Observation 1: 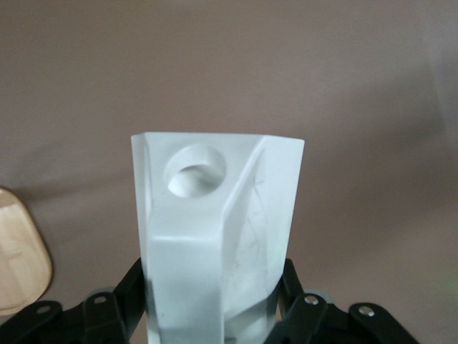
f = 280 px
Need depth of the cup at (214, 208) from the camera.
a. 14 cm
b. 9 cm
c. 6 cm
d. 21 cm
b
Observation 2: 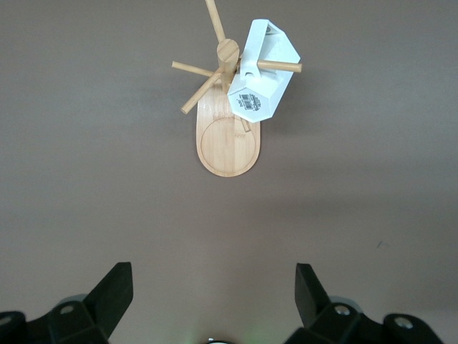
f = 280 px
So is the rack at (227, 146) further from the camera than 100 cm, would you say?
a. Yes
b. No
b
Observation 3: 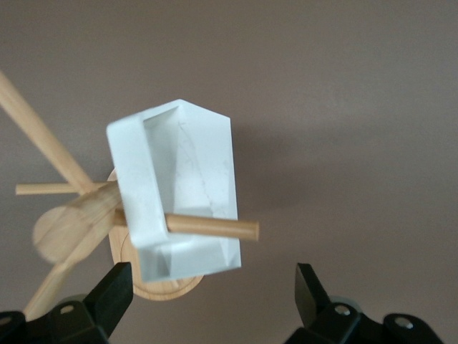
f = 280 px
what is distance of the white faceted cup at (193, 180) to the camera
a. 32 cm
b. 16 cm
b
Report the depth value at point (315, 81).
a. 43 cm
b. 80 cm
a
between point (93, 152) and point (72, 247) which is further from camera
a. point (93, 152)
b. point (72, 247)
a
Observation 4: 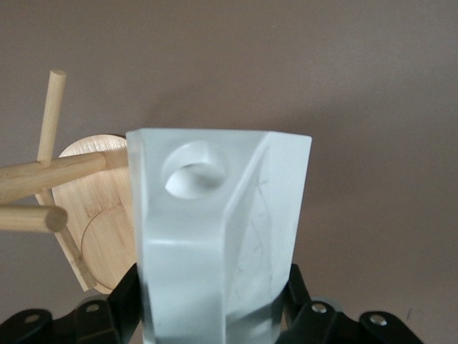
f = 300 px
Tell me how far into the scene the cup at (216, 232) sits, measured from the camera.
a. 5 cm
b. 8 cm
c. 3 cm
b
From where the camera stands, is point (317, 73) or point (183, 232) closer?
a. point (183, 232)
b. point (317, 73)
a
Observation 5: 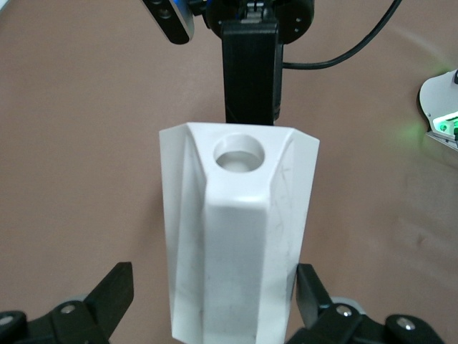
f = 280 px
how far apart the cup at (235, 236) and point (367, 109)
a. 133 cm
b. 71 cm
b
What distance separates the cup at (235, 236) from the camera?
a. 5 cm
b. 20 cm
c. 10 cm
c
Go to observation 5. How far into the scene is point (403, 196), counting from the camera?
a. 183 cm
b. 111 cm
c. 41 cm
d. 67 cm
d
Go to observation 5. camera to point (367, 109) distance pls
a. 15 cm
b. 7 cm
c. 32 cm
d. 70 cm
d
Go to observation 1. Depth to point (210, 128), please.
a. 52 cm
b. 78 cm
a
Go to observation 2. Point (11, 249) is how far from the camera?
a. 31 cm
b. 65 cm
b
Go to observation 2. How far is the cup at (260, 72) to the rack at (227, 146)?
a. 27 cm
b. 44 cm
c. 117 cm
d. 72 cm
a
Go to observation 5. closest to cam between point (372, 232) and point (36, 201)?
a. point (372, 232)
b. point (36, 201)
b
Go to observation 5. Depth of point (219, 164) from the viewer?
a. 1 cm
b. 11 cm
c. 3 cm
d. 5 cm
b
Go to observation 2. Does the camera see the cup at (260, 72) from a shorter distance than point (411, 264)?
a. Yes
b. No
a
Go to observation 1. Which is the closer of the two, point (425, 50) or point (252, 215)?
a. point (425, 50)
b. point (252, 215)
b
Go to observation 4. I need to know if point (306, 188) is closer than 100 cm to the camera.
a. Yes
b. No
a
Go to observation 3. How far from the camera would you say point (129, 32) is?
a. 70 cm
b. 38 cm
b
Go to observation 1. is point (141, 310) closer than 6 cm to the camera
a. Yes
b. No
b
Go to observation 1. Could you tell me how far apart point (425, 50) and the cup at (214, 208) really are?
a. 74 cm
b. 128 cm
a
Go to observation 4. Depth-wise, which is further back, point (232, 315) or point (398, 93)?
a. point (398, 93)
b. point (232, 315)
a
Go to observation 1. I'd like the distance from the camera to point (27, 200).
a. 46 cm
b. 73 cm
a
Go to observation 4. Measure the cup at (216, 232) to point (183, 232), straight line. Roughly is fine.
1 cm.
